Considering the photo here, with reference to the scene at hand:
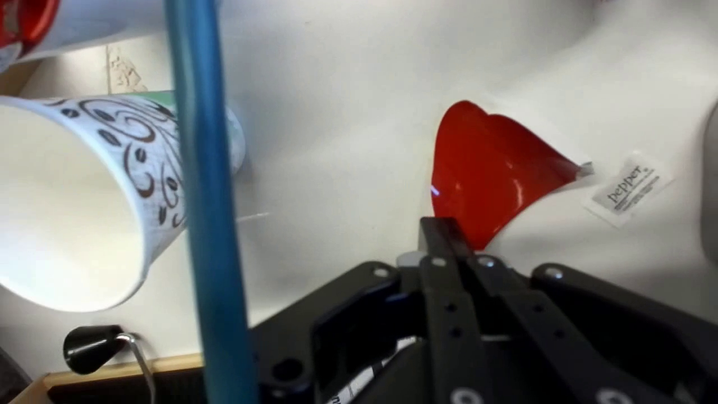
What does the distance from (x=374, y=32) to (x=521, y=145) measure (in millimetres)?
98

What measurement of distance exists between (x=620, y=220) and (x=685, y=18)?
0.10 metres

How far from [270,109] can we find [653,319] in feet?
0.68

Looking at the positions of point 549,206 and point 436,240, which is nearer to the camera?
point 436,240

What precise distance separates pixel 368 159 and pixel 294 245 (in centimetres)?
8.1

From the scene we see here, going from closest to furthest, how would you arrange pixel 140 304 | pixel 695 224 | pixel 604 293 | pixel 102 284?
pixel 604 293 < pixel 102 284 < pixel 695 224 < pixel 140 304

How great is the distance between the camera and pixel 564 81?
0.21 metres

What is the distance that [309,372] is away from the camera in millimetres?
87

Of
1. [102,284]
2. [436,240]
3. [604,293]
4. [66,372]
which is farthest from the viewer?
[66,372]

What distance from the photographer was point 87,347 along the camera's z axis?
312 mm

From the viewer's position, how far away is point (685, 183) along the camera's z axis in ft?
0.72

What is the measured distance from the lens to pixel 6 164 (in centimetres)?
17.1

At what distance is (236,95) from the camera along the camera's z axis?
0.24 m

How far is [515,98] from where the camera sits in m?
0.22

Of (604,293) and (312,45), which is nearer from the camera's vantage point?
(604,293)

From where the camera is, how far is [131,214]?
146mm

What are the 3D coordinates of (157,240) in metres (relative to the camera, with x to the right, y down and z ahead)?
(-0.079, 0.014, 0.158)

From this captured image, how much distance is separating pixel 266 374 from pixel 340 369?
0.093 feet

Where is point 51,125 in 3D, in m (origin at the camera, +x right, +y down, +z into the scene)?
(-0.113, -0.028, 0.150)

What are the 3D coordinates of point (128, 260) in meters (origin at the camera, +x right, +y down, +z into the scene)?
(-0.092, 0.022, 0.162)

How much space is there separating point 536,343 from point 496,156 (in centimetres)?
15.4

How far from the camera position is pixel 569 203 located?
0.23 metres

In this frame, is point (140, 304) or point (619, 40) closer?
point (619, 40)
